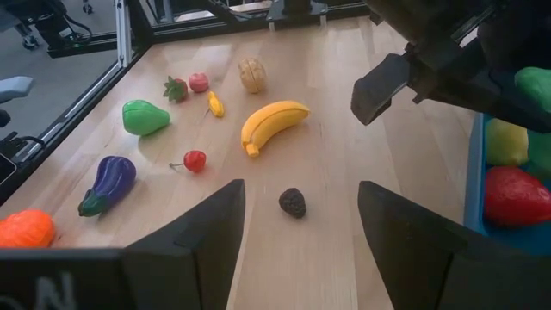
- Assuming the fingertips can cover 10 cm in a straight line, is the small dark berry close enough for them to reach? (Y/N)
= N
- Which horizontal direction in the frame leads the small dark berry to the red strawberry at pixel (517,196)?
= right
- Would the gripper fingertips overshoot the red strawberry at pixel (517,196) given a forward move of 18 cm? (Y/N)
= Y
